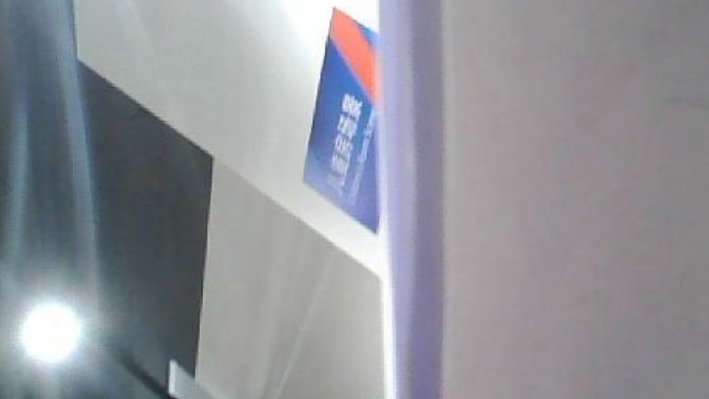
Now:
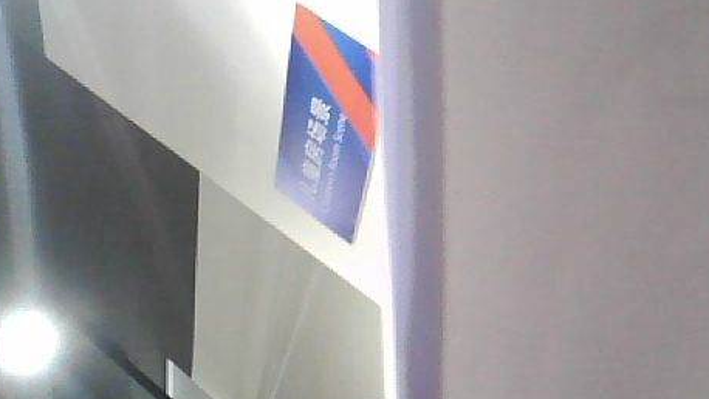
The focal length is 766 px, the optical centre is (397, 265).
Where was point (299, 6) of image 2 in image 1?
[336, 10]
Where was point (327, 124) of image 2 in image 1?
[358, 120]
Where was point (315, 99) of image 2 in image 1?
[347, 96]
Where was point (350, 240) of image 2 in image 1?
[375, 230]
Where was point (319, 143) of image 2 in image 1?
[349, 138]
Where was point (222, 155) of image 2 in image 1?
[251, 150]
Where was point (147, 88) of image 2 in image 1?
[180, 87]
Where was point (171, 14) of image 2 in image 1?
[208, 17]
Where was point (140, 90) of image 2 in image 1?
[172, 89]
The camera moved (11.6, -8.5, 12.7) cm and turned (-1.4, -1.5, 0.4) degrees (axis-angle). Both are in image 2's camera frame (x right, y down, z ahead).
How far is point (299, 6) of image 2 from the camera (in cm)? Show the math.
In image 1: (336, 10)
Lens distortion: small
Corrected for the turn = (336, 10) rotated by (1.4, 1.5, -0.4) degrees = (354, -10)
Disparity in x = 354 - 299 = 55 px
Pixels from centre = 354 - 397 = -43 px
Depth = (focal length × move right - pixels from centre × move ahead) / disparity = (766 × 11.6 - (-43) × 12.7) / 55 = (8885.6 - (-546.1)) / 55 = 9431.7 / 55 = 171.5 cm
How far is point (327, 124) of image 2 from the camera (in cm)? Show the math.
In image 1: (358, 120)
Lens distortion: small
Corrected for the turn = (358, 120) rotated by (1.4, 1.5, -0.4) degrees = (377, 101)
Disparity in x = 377 - 327 = 50 px
Pixels from centre = 377 - 397 = -20 px
Depth = (focal length × move right - pixels from centre × move ahead) / disparity = (766 × 11.6 - (-20) × 12.7) / 50 = (8885.6 - (-254)) / 50 = 9139.6 / 50 = 182.8 cm
